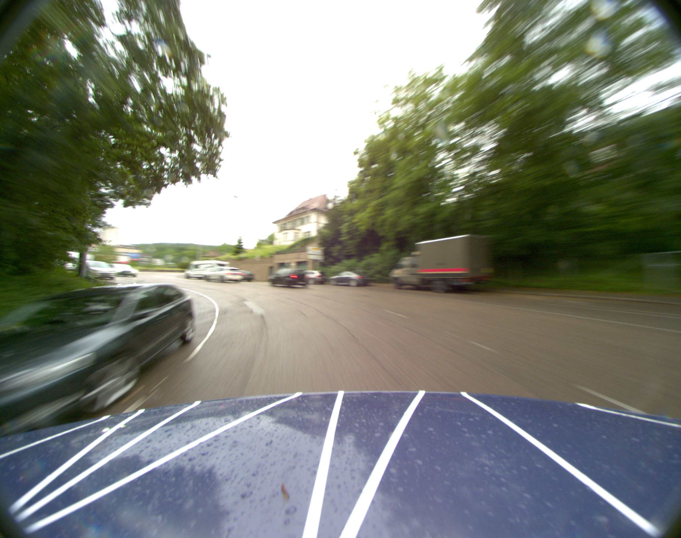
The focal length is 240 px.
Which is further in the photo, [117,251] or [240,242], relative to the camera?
[117,251]

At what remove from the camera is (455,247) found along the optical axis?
12466 mm

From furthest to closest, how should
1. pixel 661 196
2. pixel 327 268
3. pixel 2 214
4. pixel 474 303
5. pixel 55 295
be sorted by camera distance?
1. pixel 327 268
2. pixel 661 196
3. pixel 474 303
4. pixel 55 295
5. pixel 2 214

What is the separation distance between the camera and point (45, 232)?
751 centimetres

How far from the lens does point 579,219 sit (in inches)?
670

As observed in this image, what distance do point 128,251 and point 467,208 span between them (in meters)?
83.0

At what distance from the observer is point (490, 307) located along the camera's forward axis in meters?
9.17

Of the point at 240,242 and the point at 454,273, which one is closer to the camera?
the point at 454,273

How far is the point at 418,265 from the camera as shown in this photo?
1483cm

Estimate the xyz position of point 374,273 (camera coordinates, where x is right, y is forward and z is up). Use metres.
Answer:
(3.22, 23.68, -0.21)

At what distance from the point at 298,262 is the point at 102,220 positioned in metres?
19.9

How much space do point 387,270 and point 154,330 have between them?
787 inches

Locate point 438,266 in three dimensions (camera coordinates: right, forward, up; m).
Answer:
(5.42, 13.47, 0.29)

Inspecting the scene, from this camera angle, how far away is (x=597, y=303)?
904 centimetres

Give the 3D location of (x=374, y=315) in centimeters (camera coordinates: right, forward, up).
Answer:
(108, 798, -145)

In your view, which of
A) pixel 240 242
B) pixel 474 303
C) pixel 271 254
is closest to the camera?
pixel 474 303

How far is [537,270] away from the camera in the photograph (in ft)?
45.2

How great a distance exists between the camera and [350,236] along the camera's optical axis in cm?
2652

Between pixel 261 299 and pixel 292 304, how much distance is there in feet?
8.66

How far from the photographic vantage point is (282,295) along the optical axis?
14047mm

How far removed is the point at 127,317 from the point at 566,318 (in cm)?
1058

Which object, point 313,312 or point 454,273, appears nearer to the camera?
point 313,312

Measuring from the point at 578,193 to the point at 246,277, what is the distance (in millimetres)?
29884
